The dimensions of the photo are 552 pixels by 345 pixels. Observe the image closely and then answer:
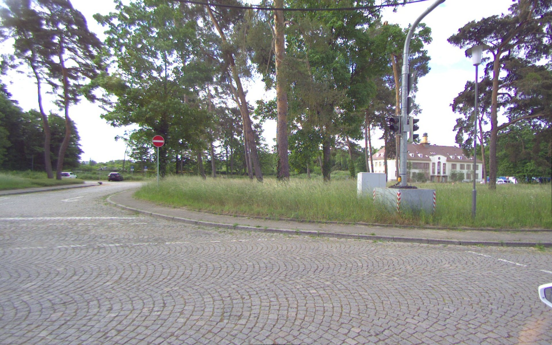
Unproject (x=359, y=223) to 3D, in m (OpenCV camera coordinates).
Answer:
(2.53, 1.46, 8.80)

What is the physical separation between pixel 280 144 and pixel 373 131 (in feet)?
163

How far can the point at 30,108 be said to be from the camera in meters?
75.9

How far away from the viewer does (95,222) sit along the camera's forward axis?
8599 millimetres

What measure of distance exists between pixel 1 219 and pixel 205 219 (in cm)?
606

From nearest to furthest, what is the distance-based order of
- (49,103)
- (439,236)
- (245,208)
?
1. (439,236)
2. (245,208)
3. (49,103)

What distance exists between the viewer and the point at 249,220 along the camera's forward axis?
30.5 feet

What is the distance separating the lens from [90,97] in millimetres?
27742

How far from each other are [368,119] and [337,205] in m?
53.9

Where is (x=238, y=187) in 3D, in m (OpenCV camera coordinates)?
(-1.64, 0.49, 11.75)

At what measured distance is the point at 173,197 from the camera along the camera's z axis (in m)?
12.6

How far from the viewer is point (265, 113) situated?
79.1 feet

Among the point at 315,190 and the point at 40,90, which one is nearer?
the point at 315,190

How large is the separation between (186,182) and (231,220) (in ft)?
15.5

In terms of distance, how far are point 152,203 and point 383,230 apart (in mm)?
10326

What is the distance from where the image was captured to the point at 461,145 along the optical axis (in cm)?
6492

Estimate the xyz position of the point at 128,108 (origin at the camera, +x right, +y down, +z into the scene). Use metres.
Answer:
(-10.20, -4.32, 19.28)

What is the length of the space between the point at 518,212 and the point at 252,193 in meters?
8.98

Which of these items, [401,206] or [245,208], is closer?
[401,206]

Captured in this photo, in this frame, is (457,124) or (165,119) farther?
(457,124)

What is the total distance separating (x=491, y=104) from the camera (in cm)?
2008

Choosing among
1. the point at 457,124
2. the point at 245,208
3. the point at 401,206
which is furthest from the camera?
the point at 457,124

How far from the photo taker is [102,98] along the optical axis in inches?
1308
